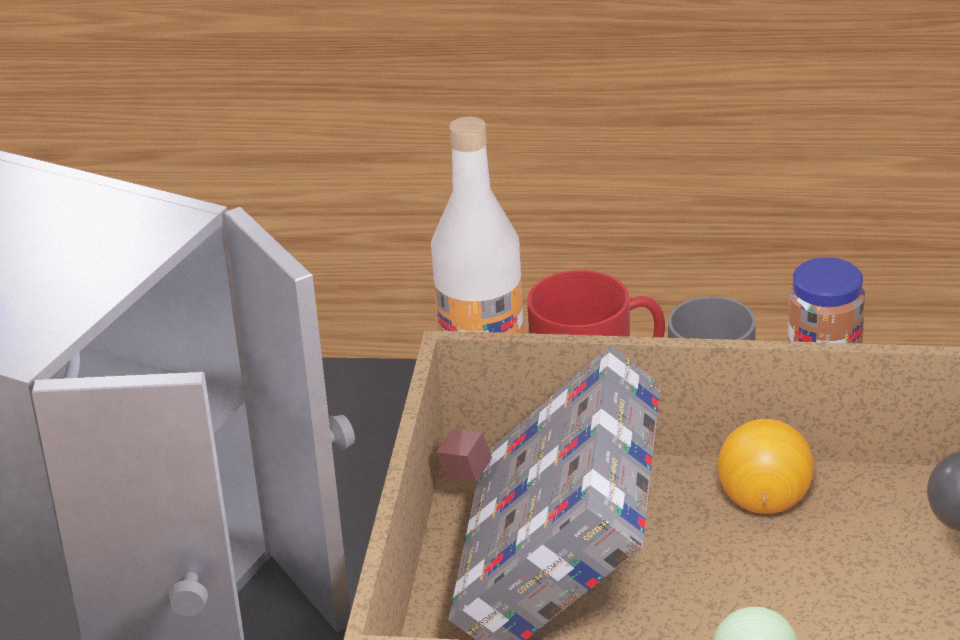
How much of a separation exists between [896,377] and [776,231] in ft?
5.795

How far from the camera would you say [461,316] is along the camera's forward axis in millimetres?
1970

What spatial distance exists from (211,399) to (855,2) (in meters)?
2.756

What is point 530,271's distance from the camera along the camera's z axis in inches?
142.54

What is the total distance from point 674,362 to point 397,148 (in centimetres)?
206.5

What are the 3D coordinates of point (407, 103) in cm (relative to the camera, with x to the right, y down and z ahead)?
(-13.0, -38.8, 409.3)

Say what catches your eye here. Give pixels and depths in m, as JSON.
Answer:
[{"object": "box", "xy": [559, 502], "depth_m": 1.752}]

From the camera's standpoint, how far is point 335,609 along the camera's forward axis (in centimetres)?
182.5

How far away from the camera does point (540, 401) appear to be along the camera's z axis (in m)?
1.990

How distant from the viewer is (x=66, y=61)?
14.099 feet

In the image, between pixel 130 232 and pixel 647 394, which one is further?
pixel 647 394

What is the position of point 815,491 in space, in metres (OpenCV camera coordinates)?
(0.287, 0.147, 1.953)

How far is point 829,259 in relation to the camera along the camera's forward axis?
2.032 meters

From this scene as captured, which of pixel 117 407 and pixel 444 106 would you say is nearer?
pixel 117 407

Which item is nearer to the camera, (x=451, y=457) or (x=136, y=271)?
(x=136, y=271)

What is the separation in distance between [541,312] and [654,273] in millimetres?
1547

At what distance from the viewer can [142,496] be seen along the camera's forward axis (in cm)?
160.3

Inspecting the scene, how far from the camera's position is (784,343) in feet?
6.344
